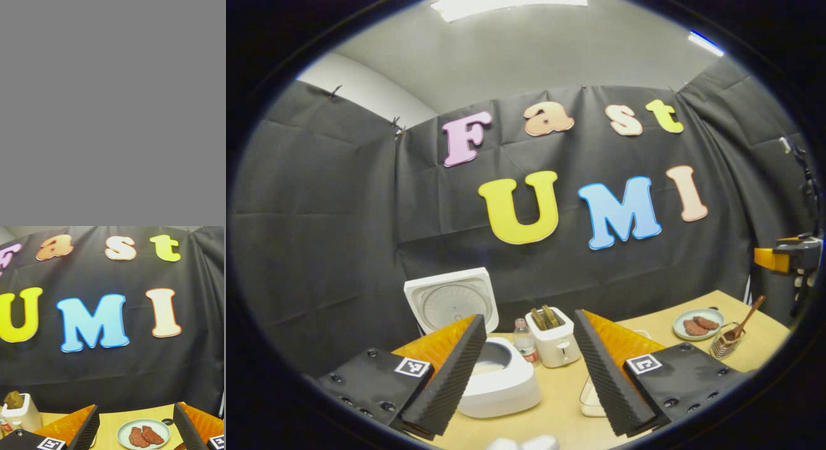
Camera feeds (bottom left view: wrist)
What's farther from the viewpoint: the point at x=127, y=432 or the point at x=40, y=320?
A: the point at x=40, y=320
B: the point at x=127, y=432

A

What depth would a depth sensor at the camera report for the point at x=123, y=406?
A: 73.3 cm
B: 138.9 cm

A

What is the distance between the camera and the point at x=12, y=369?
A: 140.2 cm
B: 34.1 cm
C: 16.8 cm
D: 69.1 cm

D

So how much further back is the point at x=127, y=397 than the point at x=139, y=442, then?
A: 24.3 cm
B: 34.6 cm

B

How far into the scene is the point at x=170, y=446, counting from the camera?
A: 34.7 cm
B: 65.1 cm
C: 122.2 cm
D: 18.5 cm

A

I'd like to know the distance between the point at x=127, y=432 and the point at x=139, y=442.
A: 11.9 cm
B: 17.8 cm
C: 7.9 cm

C

